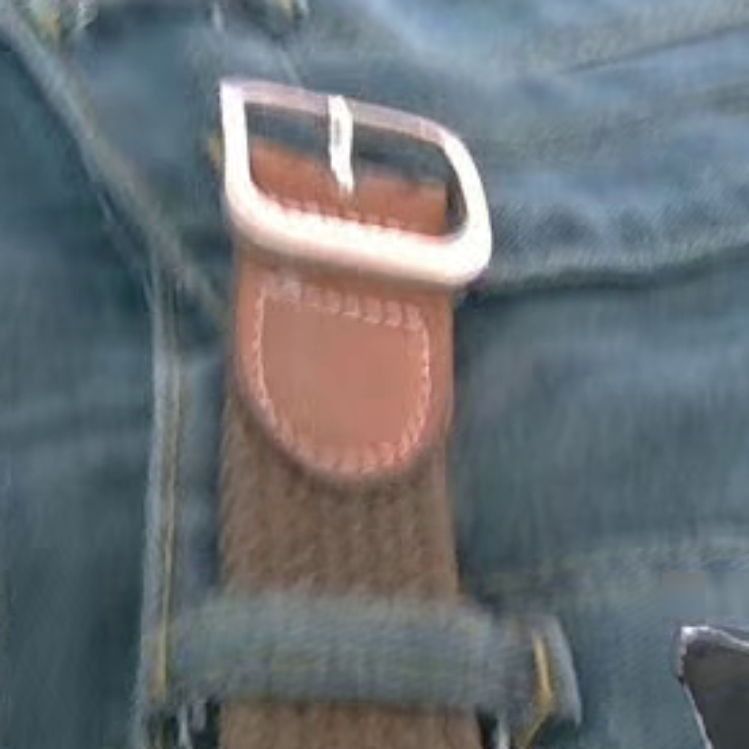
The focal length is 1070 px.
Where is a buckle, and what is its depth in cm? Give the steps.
Pixel: (400, 256)
Endpoints: (222, 158), (485, 212)
Span in pixels = √((485 − 222)² + (212 − 158)²) = 268 px
True span ≈ 4.3 cm
Depth = focal length × true span ÷ span in pixels = 1070 × 4.3 ÷ 268 = 17.2 cm
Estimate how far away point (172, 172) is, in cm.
18.3
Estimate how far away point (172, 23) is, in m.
0.209
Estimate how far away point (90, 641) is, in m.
0.145
